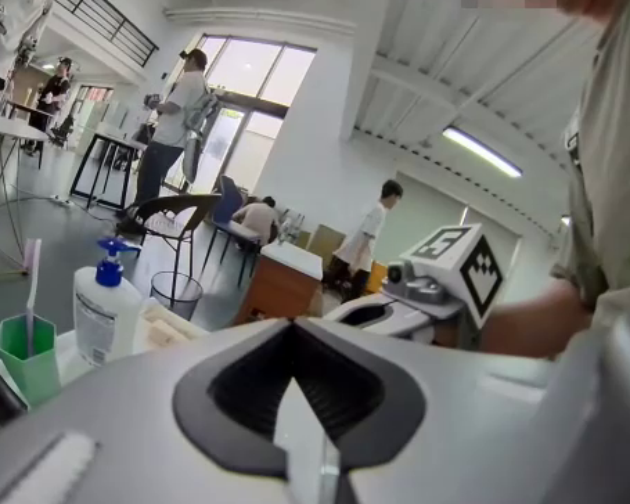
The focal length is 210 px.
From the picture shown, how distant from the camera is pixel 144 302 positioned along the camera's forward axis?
0.344 m

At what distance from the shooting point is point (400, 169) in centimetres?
366.5

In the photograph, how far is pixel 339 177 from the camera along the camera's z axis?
12.111 ft

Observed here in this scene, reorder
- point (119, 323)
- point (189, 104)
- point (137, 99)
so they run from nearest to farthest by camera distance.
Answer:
point (119, 323), point (189, 104), point (137, 99)

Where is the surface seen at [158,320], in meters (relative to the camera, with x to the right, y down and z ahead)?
(-0.290, 0.141, 0.331)

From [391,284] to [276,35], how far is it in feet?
18.430

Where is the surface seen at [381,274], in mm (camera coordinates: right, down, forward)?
(1108, 392, 3506)

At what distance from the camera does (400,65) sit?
160.2 centimetres

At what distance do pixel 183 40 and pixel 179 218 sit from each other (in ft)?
18.002

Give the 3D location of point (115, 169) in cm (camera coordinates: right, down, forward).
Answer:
(-274.3, -105.9, 197.4)

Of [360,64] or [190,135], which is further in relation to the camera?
[360,64]

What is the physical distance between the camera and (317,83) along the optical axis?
10.771 ft

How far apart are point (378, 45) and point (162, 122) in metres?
2.181

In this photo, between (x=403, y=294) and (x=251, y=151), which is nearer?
(x=403, y=294)

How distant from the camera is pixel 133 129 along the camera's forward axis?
3181 millimetres

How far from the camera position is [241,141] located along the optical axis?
12.095 feet

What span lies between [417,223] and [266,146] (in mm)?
3337

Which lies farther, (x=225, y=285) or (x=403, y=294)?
(x=225, y=285)

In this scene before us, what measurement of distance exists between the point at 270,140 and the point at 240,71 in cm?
196.5

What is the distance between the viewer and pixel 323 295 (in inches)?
131.79

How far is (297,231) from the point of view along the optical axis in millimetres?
3769

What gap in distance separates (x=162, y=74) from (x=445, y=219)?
23.224 feet

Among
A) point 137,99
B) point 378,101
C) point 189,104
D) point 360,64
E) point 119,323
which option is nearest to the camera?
point 119,323
